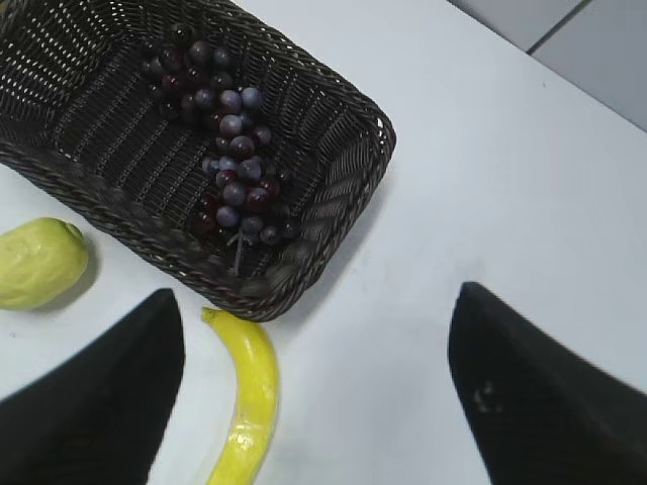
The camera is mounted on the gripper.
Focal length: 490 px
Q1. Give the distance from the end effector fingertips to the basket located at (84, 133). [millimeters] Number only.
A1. 397

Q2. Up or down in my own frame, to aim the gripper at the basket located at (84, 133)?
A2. down

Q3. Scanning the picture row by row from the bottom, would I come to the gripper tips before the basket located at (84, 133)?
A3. yes

